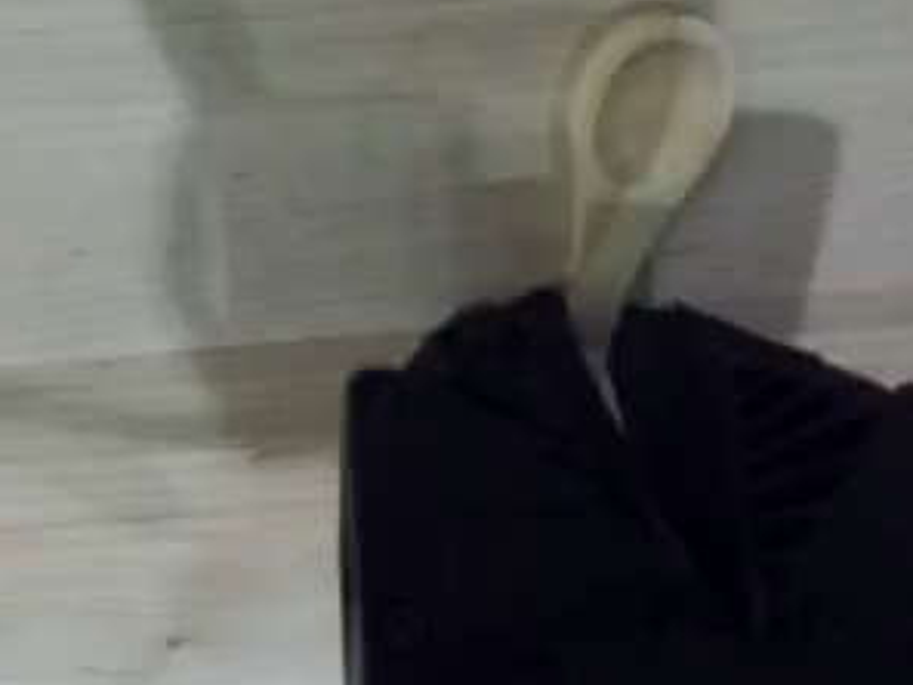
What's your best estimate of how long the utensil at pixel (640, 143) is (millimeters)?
51 millimeters, roughly.
